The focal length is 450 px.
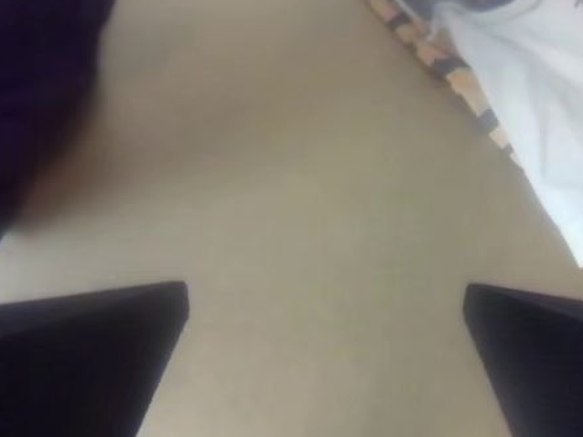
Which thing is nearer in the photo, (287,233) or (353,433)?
(353,433)

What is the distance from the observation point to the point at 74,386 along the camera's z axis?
0.07 m

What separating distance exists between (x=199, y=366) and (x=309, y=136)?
0.532 ft

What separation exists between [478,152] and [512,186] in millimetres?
33

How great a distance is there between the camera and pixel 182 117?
0.30 meters

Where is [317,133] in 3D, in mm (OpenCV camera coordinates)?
(17, -56, 296)

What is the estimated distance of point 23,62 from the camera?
29.0 cm

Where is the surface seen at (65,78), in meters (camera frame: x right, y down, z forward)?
(-0.172, -0.101, 0.298)

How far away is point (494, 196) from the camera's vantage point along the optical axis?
277mm

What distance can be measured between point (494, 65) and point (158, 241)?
245mm

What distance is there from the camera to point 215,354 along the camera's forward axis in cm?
25.5

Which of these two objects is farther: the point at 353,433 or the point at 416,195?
the point at 416,195

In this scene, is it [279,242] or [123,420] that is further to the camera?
[279,242]

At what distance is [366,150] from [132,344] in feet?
0.76

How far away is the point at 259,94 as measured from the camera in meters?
0.31

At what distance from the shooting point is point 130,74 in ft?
1.05

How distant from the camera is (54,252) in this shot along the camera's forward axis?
277 millimetres

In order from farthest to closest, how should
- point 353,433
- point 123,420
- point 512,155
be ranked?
point 512,155, point 353,433, point 123,420

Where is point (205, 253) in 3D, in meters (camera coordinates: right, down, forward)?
(-0.052, 0.022, 0.274)

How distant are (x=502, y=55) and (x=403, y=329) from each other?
18.8 centimetres

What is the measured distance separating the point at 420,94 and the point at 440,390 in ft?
0.66

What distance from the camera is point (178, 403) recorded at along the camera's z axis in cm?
24.6

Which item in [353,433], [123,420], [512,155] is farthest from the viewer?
[512,155]
